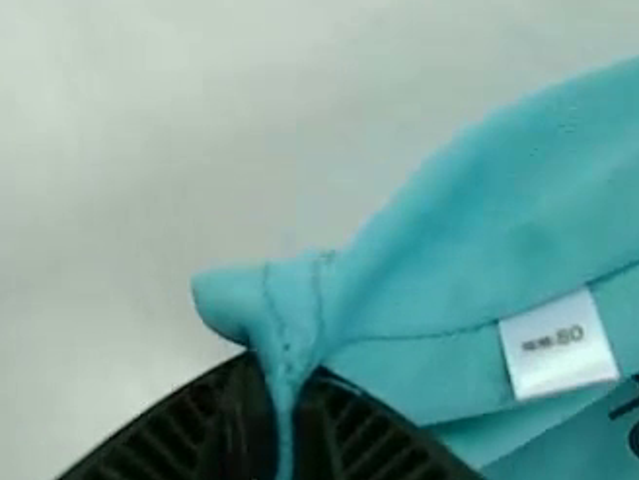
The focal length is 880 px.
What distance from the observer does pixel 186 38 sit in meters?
0.24

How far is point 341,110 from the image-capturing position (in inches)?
9.07

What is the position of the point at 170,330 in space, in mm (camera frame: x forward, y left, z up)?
(244, 41, -25)

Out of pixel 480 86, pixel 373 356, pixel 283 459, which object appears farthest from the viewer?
pixel 480 86

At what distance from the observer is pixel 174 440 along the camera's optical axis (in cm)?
11.1

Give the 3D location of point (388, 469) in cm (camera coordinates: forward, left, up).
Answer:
(10.3, -0.8, -2.7)

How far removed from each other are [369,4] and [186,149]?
6.2cm

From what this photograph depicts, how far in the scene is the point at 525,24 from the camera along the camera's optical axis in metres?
0.22

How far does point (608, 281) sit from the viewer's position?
16.0 centimetres

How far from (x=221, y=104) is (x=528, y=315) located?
0.11 m

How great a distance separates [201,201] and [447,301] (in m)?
0.10

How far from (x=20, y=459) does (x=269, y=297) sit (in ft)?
0.48

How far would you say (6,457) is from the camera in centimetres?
25.8

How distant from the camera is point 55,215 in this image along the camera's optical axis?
249mm

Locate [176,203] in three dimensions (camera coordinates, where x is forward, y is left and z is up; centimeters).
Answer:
(24.1, 3.9, 1.0)

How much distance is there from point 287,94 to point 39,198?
77 millimetres

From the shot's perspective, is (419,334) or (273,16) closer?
(419,334)

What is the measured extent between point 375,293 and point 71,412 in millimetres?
131

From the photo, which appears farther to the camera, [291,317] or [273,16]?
[273,16]

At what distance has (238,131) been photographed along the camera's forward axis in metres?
0.24

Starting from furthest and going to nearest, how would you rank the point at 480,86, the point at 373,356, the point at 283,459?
the point at 480,86 → the point at 373,356 → the point at 283,459

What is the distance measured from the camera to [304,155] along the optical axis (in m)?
0.23

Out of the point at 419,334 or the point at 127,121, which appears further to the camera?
the point at 127,121
